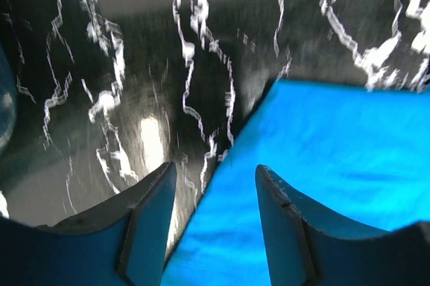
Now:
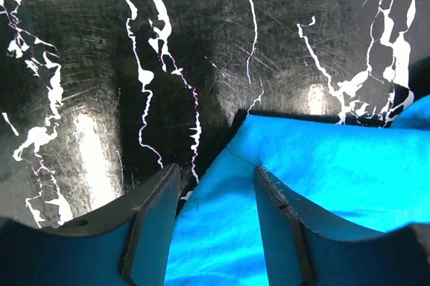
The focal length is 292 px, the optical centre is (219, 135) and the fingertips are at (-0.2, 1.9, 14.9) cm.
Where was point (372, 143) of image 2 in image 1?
[400, 109]
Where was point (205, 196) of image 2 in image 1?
[238, 152]
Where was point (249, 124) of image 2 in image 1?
[276, 91]
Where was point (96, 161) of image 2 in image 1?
[149, 122]
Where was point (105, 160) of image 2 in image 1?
[156, 121]
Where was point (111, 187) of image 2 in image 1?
[160, 144]
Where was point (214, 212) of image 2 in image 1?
[246, 170]
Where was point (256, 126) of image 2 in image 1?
[284, 93]
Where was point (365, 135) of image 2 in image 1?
[393, 101]
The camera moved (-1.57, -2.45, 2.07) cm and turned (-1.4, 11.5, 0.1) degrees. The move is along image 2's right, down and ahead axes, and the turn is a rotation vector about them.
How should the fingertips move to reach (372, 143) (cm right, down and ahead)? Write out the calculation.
Same point in image 1: (400, 109)
Lens distortion: small
With the camera's turn undone = (400, 109) rotated by (1.4, -11.5, -0.1) degrees = (327, 104)
Shift in x = 327 - 372 = -45 px
Pixels from centre = 327 - 219 = 108 px
Depth = (focal length * move right - pixels from centre * move ahead) / shift = (292 * (-1.57) - 108 * 2.07) / (-45) = (-458.44 - 223.56) / (-45) = -682 / (-45) = 15.2 cm
Right of the camera = (x - centre x) * depth / focal length = (372 - 219) * 15.2 / 292 = 8.0 cm
Down from the camera = (y - centre y) * depth / focal length = (143 - 135) * 15.2 / 292 = 0.4 cm
From the fingertips = (right, down, depth) - fingertips = (8.0, 0.4, 15.2) - (-0.2, 1.9, 14.9) = (8.2, -1.5, 0.3) cm
If I closed now, would that point be between the fingertips? no
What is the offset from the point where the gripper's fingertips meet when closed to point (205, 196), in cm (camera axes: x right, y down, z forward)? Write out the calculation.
Same point in image 1: (238, 152)
Lens distortion: small
With the camera's turn undone = (238, 152) rotated by (1.4, -11.5, -0.1) degrees = (179, 145)
Shift in y = 145 - 196 = -51 px
Pixels from centre = 145 - 135 = 10 px
Depth = (focal length * move down - pixels from centre * move ahead) / shift = (292 * (-2.45) - 10 * 2.07) / (-51) = (-715.4 - 20.7) / (-51) = -736.1 / (-51) = 14.4 cm
Right of the camera = (x - centre x) * depth / focal length = (205 - 219) * 14.4 / 292 = -0.7 cm
Down from the camera = (y - centre y) * depth / focal length = (196 - 135) * 14.4 / 292 = 3.0 cm
From the fingertips = (right, down, depth) - fingertips = (-0.7, 3.0, 14.4) - (-0.2, 1.9, 14.9) = (-0.5, 1.1, -0.5) cm
If I closed now, would that point be between the fingertips? yes
